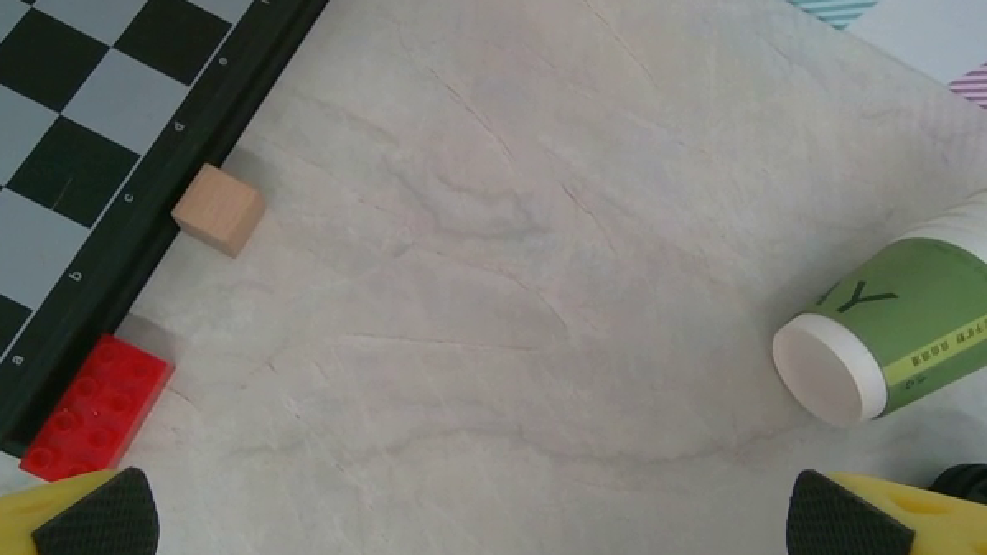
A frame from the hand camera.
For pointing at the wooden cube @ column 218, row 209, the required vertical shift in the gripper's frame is down.
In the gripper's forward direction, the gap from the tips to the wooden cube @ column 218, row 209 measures 21.4 cm.
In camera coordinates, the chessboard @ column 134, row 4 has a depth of 30.6 cm.
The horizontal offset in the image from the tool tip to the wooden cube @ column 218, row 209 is 11.6 cm left.
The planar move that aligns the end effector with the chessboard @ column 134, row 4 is 15.9 cm left and 4.9 cm up.
